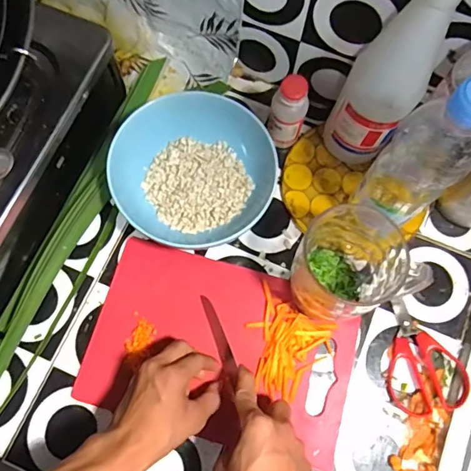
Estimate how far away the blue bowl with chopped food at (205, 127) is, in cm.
49.6
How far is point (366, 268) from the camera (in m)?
0.409
